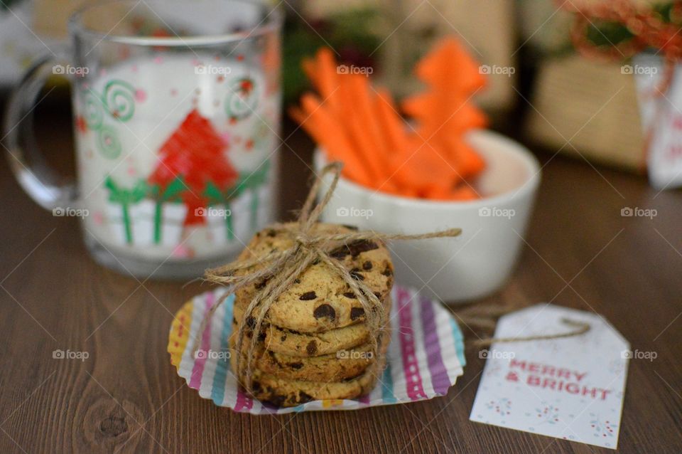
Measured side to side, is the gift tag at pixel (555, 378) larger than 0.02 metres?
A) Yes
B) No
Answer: A
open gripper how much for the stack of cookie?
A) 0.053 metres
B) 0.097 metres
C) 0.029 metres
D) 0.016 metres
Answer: A
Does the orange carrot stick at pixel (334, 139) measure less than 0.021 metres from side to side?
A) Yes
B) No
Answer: A
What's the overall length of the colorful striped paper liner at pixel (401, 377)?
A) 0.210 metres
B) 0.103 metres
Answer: B
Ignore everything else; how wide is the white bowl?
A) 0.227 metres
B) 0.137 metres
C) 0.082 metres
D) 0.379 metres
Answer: C
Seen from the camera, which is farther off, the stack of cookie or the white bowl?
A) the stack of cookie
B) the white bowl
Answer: B
